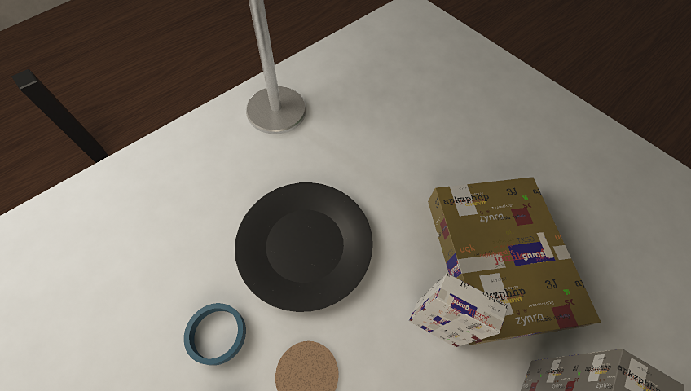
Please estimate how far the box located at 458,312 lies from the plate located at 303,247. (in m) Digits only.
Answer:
0.310
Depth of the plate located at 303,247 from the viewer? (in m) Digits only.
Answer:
0.660
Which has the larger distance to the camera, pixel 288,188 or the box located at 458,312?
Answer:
pixel 288,188
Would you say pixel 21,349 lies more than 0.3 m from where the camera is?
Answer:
yes
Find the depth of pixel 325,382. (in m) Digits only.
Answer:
0.554
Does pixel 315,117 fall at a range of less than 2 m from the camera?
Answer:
yes
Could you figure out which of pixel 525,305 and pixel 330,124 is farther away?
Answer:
pixel 330,124
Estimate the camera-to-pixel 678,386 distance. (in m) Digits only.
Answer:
0.386
